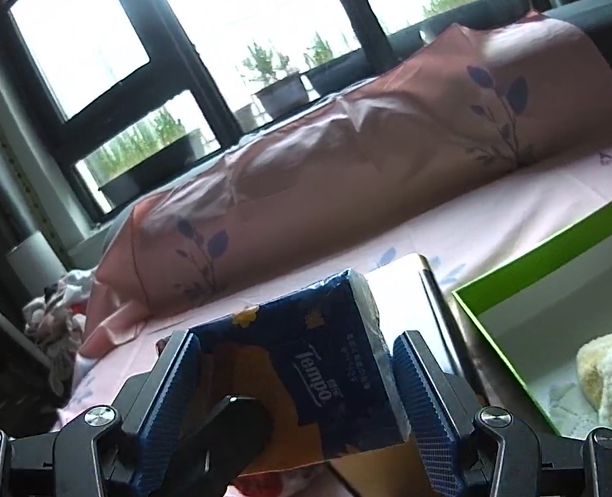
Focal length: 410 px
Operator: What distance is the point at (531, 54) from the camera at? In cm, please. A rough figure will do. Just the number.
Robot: 54
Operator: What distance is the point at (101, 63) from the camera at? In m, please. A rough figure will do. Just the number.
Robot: 1.23
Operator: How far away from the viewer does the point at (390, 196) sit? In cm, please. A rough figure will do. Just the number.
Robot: 64
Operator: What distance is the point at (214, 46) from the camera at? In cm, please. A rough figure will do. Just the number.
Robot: 124
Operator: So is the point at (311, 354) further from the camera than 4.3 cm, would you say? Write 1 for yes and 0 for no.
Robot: 1
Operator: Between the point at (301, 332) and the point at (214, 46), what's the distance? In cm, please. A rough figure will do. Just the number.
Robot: 137
